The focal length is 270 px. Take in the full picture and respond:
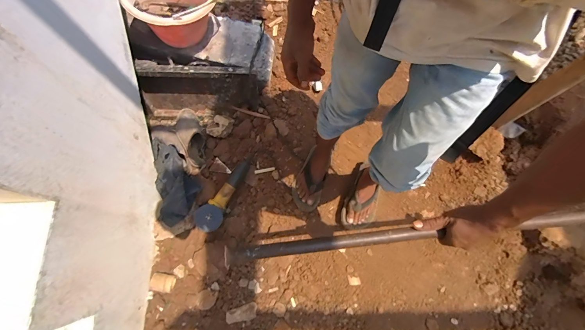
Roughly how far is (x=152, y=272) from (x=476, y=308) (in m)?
1.224

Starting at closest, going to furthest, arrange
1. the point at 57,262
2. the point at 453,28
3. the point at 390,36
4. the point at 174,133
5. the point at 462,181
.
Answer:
the point at 453,28 < the point at 390,36 < the point at 57,262 < the point at 462,181 < the point at 174,133

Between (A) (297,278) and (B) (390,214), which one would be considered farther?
(B) (390,214)

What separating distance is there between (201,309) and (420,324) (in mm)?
792

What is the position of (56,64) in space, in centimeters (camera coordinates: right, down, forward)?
(-49.9, -21.1, 56.8)

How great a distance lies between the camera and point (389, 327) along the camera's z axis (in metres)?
0.957

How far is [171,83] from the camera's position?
3.799ft

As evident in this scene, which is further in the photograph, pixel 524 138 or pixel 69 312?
pixel 524 138

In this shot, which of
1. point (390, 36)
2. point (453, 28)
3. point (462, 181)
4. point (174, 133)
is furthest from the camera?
point (174, 133)

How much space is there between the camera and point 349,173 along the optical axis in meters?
1.131

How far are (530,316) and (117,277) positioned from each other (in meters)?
1.439

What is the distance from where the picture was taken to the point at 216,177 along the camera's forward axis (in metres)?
1.135

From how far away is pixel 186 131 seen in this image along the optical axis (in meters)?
1.173

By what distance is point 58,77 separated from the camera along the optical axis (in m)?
0.570

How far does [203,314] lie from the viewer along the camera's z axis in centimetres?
97.5

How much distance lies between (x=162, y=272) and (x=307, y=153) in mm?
720

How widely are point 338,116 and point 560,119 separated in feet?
3.180

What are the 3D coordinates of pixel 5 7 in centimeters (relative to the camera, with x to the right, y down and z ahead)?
(-47.6, -26.1, 44.7)

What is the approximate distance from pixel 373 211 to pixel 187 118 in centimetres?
88.0

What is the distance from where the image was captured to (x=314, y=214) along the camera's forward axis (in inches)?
42.08

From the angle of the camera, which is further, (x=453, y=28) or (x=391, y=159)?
(x=391, y=159)

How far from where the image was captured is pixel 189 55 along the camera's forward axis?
3.485 feet

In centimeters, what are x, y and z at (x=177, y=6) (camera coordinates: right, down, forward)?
(-44.7, -61.4, 104.6)
